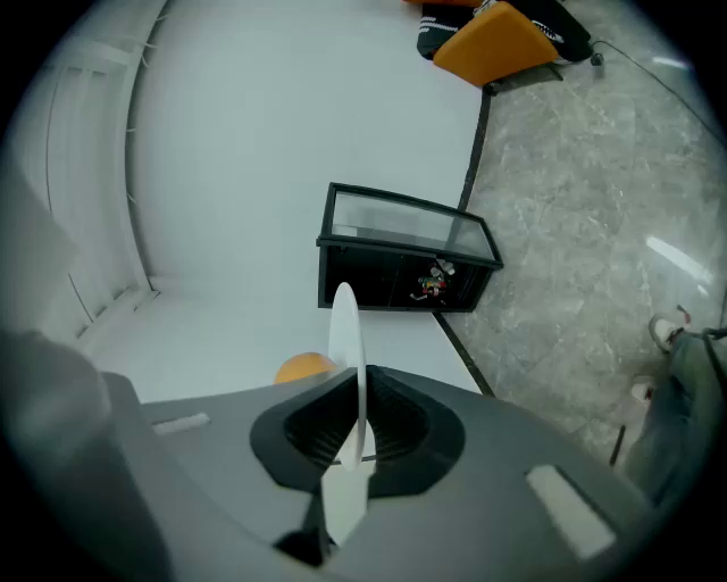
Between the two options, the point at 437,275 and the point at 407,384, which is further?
the point at 437,275

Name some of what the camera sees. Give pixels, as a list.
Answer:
- plate (343, 330)

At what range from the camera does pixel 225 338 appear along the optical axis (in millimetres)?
864

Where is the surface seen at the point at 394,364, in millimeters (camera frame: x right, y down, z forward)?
(179, 453, 953)

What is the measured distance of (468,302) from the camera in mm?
1065

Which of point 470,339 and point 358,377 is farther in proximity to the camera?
point 470,339

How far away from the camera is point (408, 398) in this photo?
0.070 m

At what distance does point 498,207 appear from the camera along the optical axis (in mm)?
875

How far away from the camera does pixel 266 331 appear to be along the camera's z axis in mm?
985

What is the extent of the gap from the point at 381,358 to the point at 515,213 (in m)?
1.175

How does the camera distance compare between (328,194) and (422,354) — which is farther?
(422,354)

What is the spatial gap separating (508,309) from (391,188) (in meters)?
1.033

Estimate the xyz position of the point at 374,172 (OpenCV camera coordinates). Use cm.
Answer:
(6.1, -70.8, 93.7)

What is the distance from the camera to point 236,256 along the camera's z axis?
41.16 inches

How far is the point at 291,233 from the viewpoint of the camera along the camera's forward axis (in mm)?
1042

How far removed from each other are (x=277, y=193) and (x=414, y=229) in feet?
2.720

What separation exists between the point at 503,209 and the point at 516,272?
0.398 metres

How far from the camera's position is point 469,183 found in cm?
103.7
